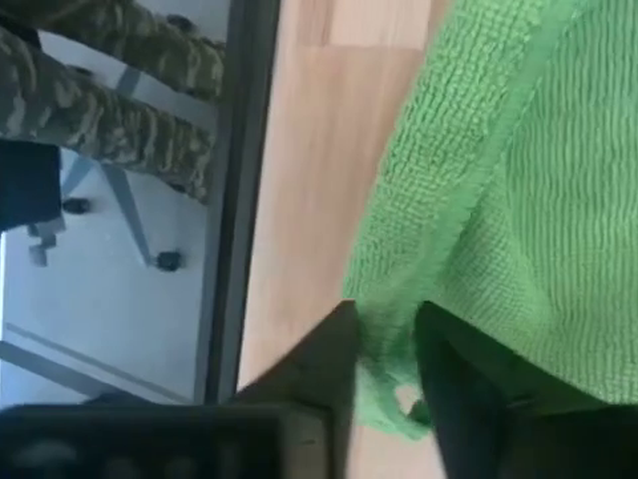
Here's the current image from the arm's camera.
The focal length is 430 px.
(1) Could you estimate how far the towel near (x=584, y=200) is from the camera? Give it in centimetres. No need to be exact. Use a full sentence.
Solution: The distance between the lens and the towel near (x=584, y=200) is 11cm.
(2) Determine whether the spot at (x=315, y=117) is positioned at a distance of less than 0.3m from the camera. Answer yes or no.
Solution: yes
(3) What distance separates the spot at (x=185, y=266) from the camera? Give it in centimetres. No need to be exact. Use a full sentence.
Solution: The estimated depth of the spot at (x=185, y=266) from the camera is 119cm.
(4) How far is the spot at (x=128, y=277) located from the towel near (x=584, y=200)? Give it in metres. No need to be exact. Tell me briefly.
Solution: Straight-line distance, the spot at (x=128, y=277) to the towel near (x=584, y=200): 1.32m.
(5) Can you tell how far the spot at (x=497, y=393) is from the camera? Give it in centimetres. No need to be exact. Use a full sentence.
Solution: Along the camera's viewing axis, the spot at (x=497, y=393) is 6cm out.
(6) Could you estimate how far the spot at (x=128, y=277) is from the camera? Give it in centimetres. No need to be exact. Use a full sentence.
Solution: Looking through the camera, the spot at (x=128, y=277) is about 127cm away.
